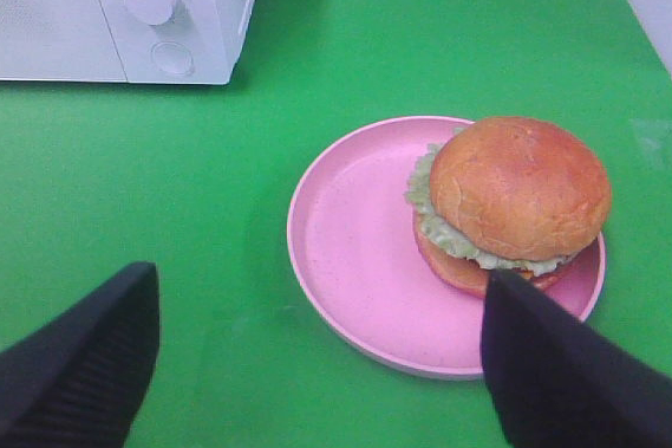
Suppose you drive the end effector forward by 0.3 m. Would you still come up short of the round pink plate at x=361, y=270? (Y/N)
N
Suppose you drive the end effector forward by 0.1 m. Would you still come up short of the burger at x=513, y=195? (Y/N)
Y
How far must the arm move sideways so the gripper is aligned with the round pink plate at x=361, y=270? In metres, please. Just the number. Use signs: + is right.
0.030
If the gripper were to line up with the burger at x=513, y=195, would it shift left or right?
right
